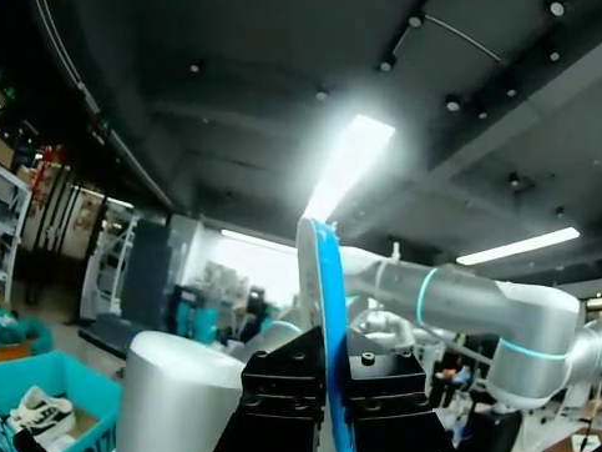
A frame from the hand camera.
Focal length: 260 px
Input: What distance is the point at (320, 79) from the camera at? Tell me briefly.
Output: Roughly 1.86 m from the viewpoint.
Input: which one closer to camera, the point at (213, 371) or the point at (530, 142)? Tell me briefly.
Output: The nearer one is the point at (213, 371).
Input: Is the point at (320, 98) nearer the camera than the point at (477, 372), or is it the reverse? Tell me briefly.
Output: Pretty sure it's the point at (477, 372).
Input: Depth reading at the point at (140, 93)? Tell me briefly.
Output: I'd estimate 2.29 m.
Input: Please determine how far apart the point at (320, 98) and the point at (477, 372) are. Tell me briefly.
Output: My estimate is 2.60 m.
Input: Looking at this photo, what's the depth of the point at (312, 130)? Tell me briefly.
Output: About 2.44 m from the camera.
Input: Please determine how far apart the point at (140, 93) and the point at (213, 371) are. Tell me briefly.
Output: Estimated: 3.23 m.
